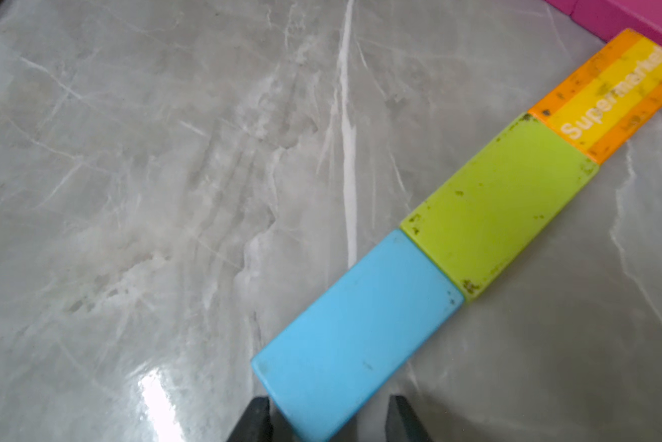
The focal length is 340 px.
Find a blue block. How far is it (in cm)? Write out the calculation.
Pixel: (336, 354)
Edge pixels: (280, 409), (432, 264)
Span in pixels = sqrt((432 - 280)^2 + (409 - 264)^2) = 210 px
Real span ≈ 5.7 cm
Distance from the camera = focal length * real span / span in pixels = 340 * 5.7 / 210 = 9.2 cm
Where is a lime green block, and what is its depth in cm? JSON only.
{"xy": [483, 216], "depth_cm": 10.4}
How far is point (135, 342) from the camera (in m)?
0.113
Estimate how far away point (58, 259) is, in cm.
12.7
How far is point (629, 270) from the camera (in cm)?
11.0
